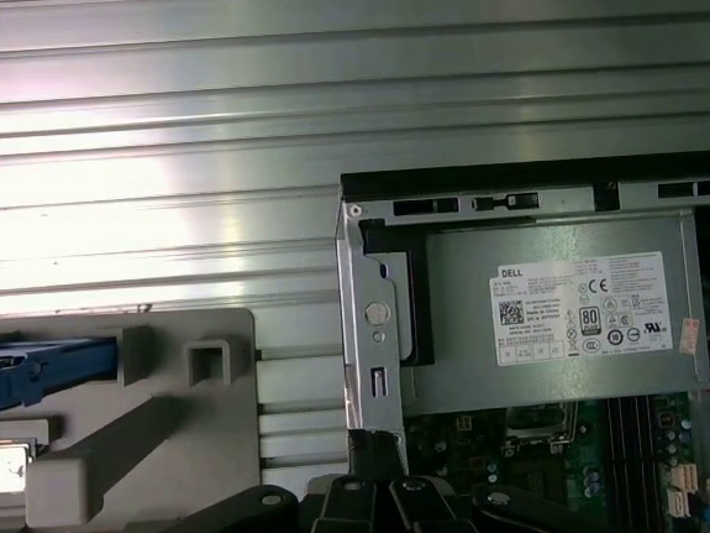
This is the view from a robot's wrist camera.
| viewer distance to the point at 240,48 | 0.370 m |
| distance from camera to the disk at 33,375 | 0.224 m |
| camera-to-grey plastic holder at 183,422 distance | 0.349 m |
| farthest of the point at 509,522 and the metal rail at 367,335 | the metal rail at 367,335 |
